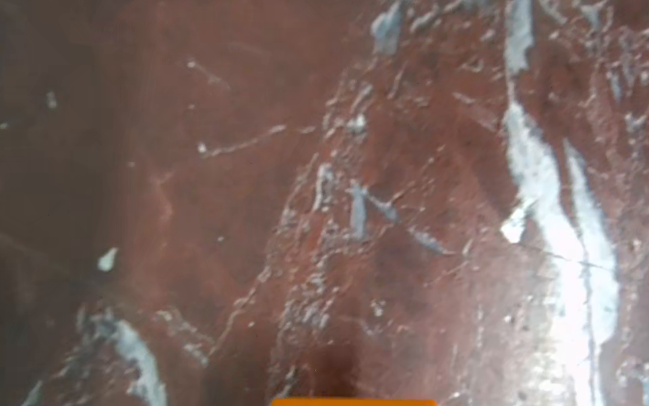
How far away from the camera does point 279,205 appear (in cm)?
11.3

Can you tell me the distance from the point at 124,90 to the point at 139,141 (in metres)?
0.012

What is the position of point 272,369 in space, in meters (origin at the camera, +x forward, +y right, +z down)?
(0.110, -0.013, 0.039)

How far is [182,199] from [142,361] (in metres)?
0.039

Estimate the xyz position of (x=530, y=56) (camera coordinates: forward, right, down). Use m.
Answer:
(0.115, 0.051, -0.033)

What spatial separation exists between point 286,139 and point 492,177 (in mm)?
52

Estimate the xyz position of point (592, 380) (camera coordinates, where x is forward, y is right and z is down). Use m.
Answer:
(0.107, 0.069, 0.042)

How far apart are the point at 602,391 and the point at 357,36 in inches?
4.09

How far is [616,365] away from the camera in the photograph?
0.108 meters

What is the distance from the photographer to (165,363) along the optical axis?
0.111 metres

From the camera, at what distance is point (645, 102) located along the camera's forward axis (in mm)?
113

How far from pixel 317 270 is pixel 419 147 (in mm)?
38

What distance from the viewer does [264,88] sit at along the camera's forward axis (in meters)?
0.116

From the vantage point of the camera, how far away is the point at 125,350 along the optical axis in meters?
0.111

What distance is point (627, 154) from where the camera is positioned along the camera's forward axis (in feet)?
0.369

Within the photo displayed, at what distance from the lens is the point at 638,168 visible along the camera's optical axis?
4.41 inches

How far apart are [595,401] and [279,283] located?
0.281 feet

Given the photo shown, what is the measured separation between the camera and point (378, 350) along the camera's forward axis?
0.109 metres
